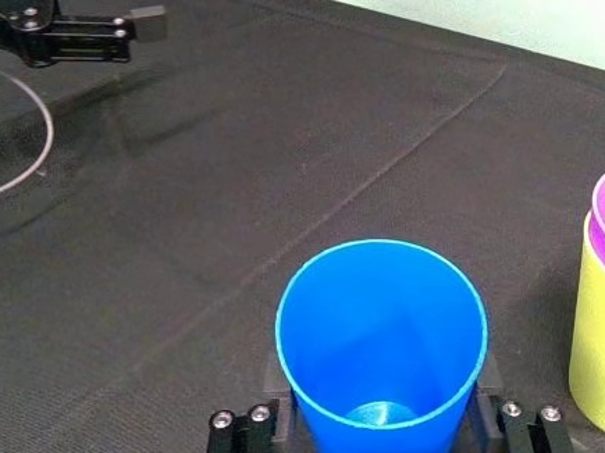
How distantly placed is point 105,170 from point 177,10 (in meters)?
0.302

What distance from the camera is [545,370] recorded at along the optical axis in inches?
9.06

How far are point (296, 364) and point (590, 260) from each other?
99 millimetres

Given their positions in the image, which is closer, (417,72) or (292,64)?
(417,72)

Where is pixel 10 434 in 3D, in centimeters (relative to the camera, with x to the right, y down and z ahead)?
(-12.0, 8.6, 24.0)

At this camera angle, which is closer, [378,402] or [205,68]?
[378,402]

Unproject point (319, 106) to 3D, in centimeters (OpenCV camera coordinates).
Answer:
(1.3, -9.2, 41.7)

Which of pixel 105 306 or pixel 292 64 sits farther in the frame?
pixel 292 64

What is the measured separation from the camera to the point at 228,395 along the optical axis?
24.0 cm

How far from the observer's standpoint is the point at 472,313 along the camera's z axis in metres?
0.164

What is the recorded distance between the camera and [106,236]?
327mm

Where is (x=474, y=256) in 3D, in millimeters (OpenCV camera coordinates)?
(91, 16, 283)

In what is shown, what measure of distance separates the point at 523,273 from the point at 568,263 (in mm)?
25

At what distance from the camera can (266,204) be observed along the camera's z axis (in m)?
0.334

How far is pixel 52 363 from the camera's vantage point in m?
0.264

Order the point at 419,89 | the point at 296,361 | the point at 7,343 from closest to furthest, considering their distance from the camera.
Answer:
the point at 296,361 → the point at 7,343 → the point at 419,89

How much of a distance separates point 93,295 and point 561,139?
0.302 m

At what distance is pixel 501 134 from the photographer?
0.364 m

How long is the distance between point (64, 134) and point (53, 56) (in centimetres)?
13.2

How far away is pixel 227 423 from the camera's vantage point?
0.514 ft

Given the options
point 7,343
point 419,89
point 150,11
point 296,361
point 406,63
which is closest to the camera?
point 296,361

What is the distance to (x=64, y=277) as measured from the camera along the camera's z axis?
0.306 metres

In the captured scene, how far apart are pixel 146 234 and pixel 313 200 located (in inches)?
3.89
